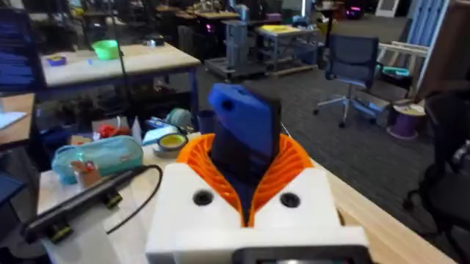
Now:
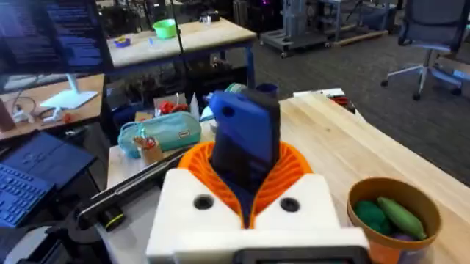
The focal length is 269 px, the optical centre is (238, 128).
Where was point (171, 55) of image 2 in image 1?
[112, 77]
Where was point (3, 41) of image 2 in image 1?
out of view
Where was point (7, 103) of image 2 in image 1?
out of view
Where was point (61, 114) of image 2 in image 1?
out of view
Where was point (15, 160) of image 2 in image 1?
out of view
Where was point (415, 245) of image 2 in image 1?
hidden
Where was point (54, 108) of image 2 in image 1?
out of view
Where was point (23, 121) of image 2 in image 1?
out of view
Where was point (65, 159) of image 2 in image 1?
out of view
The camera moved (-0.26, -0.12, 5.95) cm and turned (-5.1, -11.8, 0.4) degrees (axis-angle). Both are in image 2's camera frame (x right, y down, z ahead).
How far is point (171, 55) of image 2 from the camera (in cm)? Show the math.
Same point in image 1: (112, 77)
Lens distortion: small
Corrected for the turn = (112, 77) rotated by (5.1, 11.8, -0.4) degrees = (172, 57)
Disparity in y = 57 - 55 = 2 px, too small to triangulate
Depth by eye ≈ 212.8 cm
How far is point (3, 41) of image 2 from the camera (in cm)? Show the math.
Same point in image 1: out of view, so can't triangulate
Depth by eye ≈ 129.0 cm
